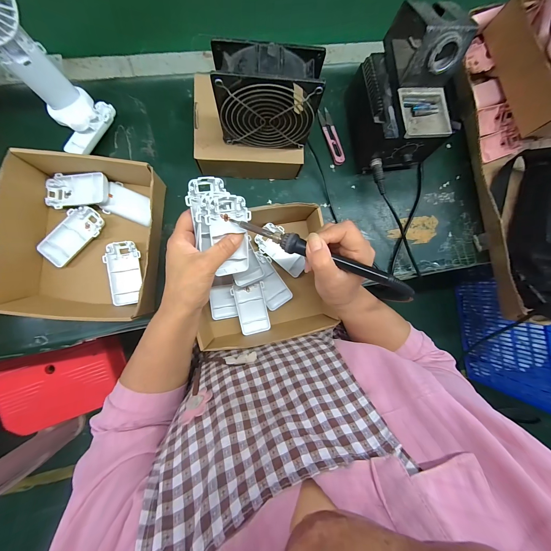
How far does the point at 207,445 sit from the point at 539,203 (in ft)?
2.01

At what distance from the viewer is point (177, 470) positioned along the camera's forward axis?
208 millimetres

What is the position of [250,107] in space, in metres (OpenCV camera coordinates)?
(-0.029, -0.196, 0.280)

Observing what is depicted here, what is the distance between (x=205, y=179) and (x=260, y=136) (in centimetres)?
11.2

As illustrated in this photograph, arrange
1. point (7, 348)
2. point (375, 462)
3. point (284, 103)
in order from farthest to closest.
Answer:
point (7, 348)
point (284, 103)
point (375, 462)

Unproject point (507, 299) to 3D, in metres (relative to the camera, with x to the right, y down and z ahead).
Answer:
(0.415, 0.043, 0.428)

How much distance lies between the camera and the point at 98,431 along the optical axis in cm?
29.8

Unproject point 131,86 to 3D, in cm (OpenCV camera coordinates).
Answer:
(-23.1, -30.4, 38.7)

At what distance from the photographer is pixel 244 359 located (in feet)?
0.94

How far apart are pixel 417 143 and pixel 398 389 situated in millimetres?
357

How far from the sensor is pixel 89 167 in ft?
1.12

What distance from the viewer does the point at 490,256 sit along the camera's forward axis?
1.480 feet

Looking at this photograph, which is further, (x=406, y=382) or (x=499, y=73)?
(x=499, y=73)

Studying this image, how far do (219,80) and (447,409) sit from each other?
14.99 inches

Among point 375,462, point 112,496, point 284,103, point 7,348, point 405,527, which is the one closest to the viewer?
point 405,527

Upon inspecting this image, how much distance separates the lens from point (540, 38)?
35.8 centimetres

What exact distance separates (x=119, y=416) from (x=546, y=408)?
1.42 metres

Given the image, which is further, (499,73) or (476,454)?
(499,73)

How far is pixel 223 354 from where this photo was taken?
0.34m

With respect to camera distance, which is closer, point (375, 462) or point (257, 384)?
point (375, 462)

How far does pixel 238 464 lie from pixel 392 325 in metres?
0.26

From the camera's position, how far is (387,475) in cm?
17.8

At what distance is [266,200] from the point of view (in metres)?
0.41
